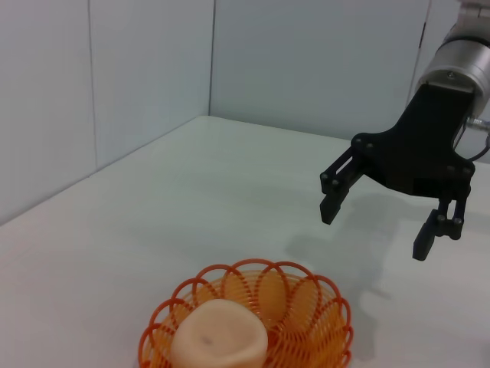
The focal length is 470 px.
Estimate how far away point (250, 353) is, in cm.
29.6
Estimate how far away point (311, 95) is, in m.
0.901
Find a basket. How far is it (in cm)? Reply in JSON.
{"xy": [321, 322], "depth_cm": 37.1}
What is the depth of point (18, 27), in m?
0.479
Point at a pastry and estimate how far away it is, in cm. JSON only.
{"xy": [219, 338], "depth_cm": 30.1}
